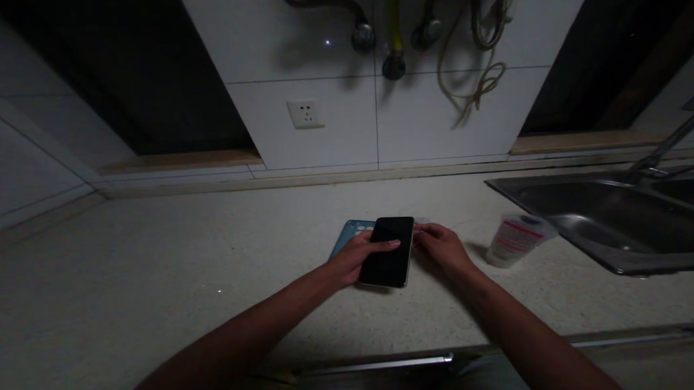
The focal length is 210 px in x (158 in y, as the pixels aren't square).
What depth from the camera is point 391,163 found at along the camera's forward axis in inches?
27.05

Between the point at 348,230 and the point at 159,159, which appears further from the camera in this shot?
the point at 159,159

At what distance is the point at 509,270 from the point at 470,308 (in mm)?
132

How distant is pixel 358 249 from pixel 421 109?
21.02 inches

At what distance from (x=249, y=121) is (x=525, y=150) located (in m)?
0.897

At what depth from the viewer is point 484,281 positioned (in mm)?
258

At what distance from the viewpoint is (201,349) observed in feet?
0.828

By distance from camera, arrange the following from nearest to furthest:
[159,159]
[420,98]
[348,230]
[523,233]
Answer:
[523,233] → [348,230] → [420,98] → [159,159]

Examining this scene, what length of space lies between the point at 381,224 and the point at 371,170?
36.6 centimetres

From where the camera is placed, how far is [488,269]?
0.337 m

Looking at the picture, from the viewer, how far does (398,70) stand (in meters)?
0.460

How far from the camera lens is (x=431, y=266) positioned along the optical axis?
33.0cm

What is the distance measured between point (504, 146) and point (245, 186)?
872mm

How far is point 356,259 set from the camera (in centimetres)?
30.7

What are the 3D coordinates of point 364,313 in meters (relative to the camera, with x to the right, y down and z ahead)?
(0.026, 0.236, 0.294)

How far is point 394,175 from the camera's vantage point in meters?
0.707

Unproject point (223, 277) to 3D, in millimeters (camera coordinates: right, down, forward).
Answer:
(-228, 206, 398)

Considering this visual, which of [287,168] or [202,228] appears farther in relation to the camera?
[287,168]

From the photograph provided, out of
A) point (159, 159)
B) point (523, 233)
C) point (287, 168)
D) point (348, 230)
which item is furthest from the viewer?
point (159, 159)

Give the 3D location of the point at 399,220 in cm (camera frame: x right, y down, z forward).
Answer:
(9.9, 6.3, 37.1)

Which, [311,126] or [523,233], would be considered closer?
[523,233]

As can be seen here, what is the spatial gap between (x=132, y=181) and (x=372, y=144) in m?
0.814

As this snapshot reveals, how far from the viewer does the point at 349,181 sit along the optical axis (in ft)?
2.343
